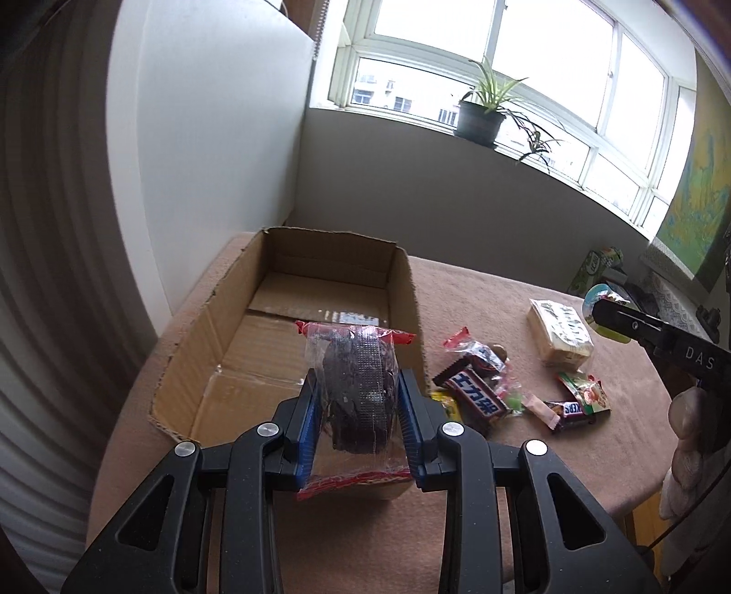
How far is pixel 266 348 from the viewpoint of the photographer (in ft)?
0.804

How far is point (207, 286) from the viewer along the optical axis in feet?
1.003

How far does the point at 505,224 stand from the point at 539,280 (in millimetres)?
305

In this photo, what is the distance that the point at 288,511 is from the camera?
0.474ft

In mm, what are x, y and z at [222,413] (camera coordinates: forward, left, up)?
(186, 106, -85)

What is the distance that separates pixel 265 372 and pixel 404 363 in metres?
0.117

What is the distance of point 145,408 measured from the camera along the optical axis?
0.174 meters

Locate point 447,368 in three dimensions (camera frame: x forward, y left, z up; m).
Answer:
(0.249, -0.082, -0.062)

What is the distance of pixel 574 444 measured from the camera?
0.674ft

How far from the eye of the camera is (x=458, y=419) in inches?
8.46

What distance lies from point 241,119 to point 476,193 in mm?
679

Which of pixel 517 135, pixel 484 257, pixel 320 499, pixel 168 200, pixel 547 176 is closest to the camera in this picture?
pixel 320 499

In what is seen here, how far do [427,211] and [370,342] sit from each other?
2.527 ft

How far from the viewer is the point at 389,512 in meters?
0.154

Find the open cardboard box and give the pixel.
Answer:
(292, 315)

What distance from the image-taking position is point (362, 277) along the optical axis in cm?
34.1

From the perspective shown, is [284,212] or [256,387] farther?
[284,212]

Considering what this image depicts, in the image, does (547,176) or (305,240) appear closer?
(305,240)
